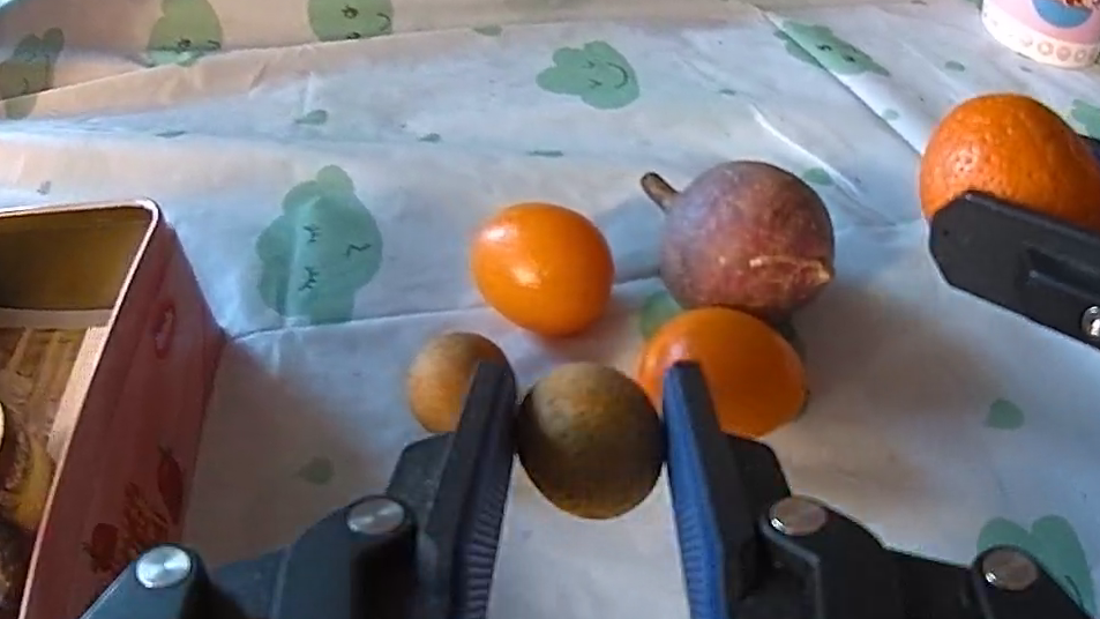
Q1. Is the brown-green fruit at (591, 438)'s width under 0.4 inches?
[1] Yes
[2] No
A1. 2

Q2. Work out how far the brown-green fruit at (591, 438) is from the camera's viewpoint. Report lengths in inches.
A2. 4 inches

